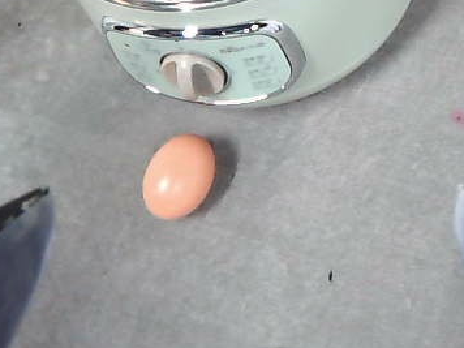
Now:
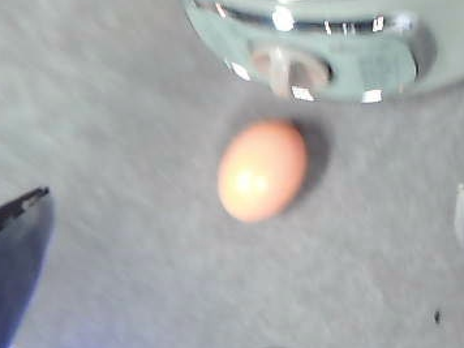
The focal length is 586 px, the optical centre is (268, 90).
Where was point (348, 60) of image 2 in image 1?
[236, 59]
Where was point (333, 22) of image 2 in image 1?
[221, 29]
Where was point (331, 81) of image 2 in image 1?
[226, 82]
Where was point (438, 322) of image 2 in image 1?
[331, 281]
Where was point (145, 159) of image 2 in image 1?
[77, 187]
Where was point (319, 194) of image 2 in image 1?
[230, 194]
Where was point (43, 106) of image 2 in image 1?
out of view
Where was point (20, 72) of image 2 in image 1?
out of view
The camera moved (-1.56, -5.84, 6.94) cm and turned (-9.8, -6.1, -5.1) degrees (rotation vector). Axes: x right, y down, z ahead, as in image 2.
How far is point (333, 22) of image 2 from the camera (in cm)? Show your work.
In image 1: (221, 29)
Lens distortion: small
Corrected for the turn = (221, 29) rotated by (9.8, 6.1, 5.1) degrees = (293, -76)
Parallax in y = -76 - 22 = -98 px
Pixels from centre = -76 - 90 = -166 px
Depth = (focal length × move down - pixels from centre × move ahead) / parallax = (586 × (-5.84) - (-166) × 6.94) / (-98) = (-3422.24 - (-1152.04)) / (-98) = -2270.2 / (-98) = 23.2 cm
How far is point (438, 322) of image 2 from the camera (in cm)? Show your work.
In image 1: (331, 281)
Lens distortion: small
Corrected for the turn = (331, 281) rotated by (9.8, 6.1, 5.1) degrees = (379, 184)
Parallax in y = 184 - 322 = -138 px
Pixels from centre = 184 - 90 = 94 px
Depth = (focal length × move down - pixels from centre × move ahead) / parallax = (586 × (-5.84) - 94 × 6.94) / (-138) = (-3422.24 - 652.36) / (-138) = -4074.6 / (-138) = 29.5 cm
